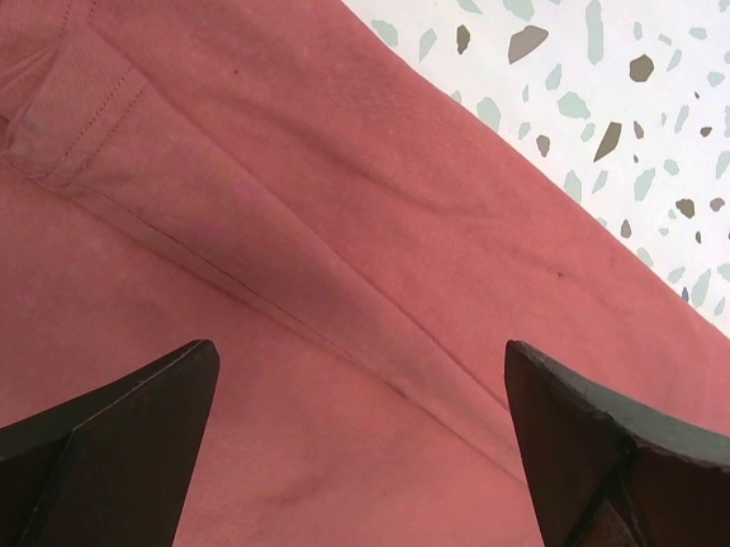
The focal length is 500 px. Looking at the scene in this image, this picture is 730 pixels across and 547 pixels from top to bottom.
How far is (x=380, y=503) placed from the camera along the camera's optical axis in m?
0.24

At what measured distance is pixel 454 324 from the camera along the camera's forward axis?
24.3 cm

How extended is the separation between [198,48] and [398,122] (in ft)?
0.28

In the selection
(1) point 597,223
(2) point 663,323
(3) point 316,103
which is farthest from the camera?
(2) point 663,323

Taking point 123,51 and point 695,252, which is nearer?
point 123,51

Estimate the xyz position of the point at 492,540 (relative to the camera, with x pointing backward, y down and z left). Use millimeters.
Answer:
(-276, 151, -72)

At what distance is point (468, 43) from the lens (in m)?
0.22

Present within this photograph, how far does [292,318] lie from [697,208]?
0.26 m

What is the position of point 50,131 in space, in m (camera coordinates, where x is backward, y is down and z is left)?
(-0.170, -0.048, 0.107)

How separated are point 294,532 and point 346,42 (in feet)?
0.72

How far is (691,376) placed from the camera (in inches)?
12.58

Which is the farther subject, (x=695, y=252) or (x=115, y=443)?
(x=695, y=252)

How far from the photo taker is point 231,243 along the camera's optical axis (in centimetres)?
19.7

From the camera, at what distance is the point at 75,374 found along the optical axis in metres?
0.19

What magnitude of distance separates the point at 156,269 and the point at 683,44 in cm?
30.3

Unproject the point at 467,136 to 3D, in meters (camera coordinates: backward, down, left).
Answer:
(-0.229, -0.065, -0.048)

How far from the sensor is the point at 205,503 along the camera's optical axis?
21.2cm

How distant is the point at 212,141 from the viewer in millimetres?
189

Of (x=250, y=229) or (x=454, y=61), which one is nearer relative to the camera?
(x=250, y=229)

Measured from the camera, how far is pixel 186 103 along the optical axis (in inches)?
7.24

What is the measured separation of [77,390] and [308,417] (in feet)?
0.30

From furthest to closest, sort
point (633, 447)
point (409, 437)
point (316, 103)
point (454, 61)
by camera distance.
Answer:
point (409, 437) > point (454, 61) > point (316, 103) > point (633, 447)

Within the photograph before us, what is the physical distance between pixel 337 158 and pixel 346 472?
145 millimetres
